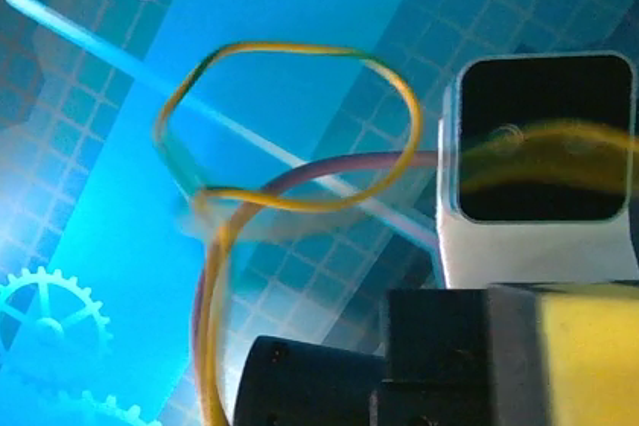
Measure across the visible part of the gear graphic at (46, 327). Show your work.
Actual span ≈ 13.0 cm
Endpoints: (8, 276), (76, 368)
Apparent span = sqrt((76 - 8)^2 + (368 - 276)^2) = 114 px
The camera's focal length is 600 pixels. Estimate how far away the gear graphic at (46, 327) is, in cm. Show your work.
Depth = focal length * actual span / apparent span = 600 * 13.0 / 114 = 68.4 cm
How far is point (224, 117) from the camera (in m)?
0.588
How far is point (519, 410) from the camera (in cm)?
9.8
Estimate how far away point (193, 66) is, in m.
0.579
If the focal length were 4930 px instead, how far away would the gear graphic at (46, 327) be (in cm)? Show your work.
Depth = focal length * actual span / apparent span = 4930 * 13.0 / 114 = 562.2 cm
